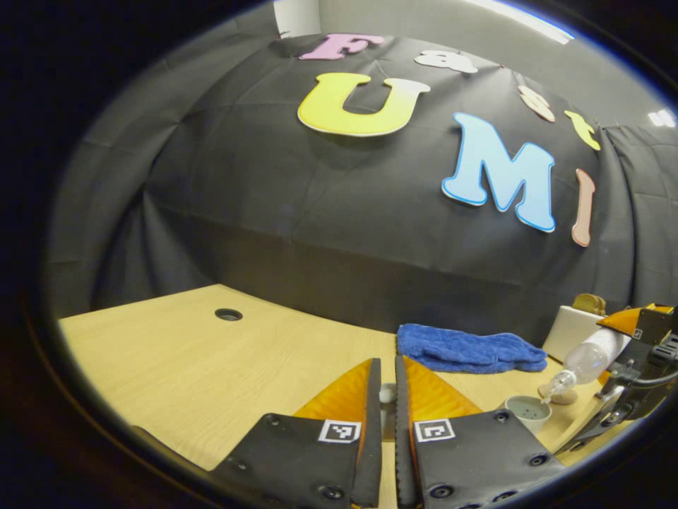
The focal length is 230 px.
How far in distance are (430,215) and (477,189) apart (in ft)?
0.519

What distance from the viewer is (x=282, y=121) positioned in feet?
1.704

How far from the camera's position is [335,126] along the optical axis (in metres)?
0.494

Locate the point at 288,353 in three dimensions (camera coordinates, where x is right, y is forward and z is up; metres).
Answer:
(-0.089, 0.327, -0.178)

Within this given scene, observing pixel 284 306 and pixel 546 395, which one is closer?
pixel 546 395

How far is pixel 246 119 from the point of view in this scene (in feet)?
1.762

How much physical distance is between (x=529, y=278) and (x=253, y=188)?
79.4 centimetres

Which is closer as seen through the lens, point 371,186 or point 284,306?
point 371,186

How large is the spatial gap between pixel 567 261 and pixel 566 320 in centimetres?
22.4

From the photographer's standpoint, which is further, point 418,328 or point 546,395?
point 418,328

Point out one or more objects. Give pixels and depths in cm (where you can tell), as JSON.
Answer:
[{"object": "blue towel", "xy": [465, 348], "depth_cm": 37.9}, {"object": "teapot lid", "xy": [388, 393]}, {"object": "worktop", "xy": [214, 367], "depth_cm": 22.7}, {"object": "white toaster", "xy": [572, 331]}]

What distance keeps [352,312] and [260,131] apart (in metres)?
0.605

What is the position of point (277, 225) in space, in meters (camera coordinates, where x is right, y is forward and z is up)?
(-0.151, 0.527, 0.079)

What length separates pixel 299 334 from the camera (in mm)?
416

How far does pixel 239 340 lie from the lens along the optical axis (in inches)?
12.79

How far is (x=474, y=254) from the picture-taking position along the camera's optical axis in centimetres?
48.1

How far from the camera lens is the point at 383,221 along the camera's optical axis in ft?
1.655

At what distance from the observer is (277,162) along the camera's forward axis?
521 mm
